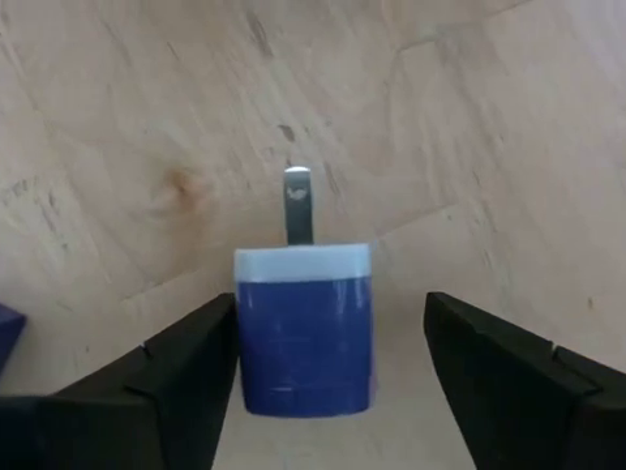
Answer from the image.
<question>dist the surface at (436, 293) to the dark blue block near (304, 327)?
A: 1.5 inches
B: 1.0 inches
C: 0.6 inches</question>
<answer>A: 1.5 inches</answer>
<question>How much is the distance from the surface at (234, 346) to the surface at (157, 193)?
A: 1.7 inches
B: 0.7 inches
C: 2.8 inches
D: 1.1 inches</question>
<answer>A: 1.7 inches</answer>
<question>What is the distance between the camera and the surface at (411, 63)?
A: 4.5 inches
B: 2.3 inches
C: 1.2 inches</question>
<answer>A: 4.5 inches</answer>
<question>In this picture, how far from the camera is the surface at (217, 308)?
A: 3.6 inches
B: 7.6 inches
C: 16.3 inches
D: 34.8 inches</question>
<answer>A: 3.6 inches</answer>
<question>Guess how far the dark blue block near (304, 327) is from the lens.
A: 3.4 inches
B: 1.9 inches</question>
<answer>A: 3.4 inches</answer>
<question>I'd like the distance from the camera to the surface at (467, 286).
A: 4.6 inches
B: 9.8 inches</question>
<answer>A: 4.6 inches</answer>
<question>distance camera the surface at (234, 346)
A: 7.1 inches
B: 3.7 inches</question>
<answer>B: 3.7 inches</answer>
